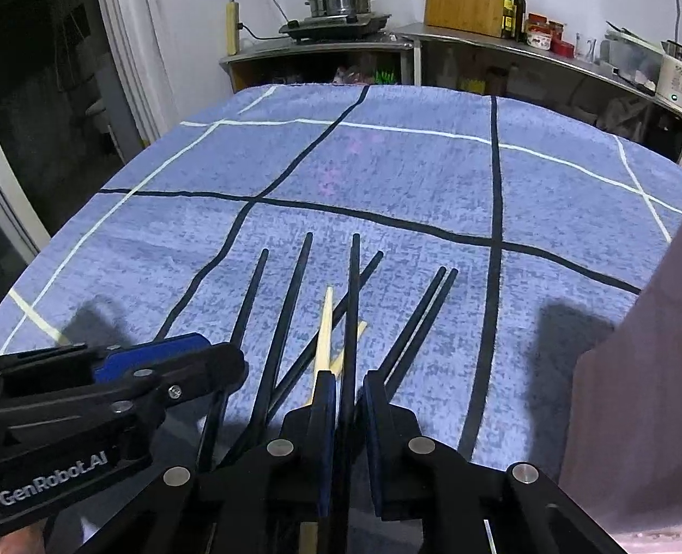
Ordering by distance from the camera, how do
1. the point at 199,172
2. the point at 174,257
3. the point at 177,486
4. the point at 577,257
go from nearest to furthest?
1. the point at 177,486
2. the point at 577,257
3. the point at 174,257
4. the point at 199,172

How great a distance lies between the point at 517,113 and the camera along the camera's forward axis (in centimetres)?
32.0

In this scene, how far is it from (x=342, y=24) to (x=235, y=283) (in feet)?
3.623

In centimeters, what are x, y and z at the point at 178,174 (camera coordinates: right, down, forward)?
(-15.9, -10.3, 29.3)

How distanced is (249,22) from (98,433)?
1574 millimetres

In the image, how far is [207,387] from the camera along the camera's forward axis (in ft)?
0.382

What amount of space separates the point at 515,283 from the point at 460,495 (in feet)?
0.434

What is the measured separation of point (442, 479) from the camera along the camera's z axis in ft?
0.209

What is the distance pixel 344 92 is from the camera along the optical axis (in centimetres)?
39.4

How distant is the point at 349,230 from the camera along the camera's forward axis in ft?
0.668

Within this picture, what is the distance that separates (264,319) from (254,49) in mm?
1304

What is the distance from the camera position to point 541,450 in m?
0.105

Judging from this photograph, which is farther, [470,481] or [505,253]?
[505,253]

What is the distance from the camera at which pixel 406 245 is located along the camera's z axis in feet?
0.625

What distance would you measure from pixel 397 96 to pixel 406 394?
37.0cm

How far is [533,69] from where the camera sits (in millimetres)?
979

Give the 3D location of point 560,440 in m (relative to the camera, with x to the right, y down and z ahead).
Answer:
(0.092, 0.067, 0.106)

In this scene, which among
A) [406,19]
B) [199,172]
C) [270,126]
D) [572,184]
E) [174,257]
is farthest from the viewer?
[406,19]

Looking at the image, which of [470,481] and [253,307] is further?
[253,307]

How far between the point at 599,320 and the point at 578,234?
72mm

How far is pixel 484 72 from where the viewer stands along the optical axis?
1074 millimetres

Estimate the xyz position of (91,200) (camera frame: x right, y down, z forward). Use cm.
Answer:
(-28.4, -9.3, 29.8)

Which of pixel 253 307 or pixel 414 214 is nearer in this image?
pixel 253 307
